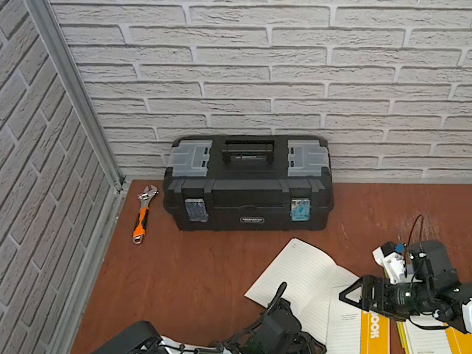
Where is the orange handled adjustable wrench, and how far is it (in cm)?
(140, 225), 110.9 cm
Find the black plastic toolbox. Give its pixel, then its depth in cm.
(212, 182), 98.0 cm
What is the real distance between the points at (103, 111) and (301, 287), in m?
0.685
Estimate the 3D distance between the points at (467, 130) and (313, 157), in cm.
43.3
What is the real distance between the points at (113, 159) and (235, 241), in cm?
44.1
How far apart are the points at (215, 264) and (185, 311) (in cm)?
13.7
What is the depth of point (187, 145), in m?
1.060
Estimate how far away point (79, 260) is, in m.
1.085
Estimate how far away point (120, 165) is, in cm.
123.3
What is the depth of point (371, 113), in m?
1.104
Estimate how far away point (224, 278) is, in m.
1.029
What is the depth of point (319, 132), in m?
1.148
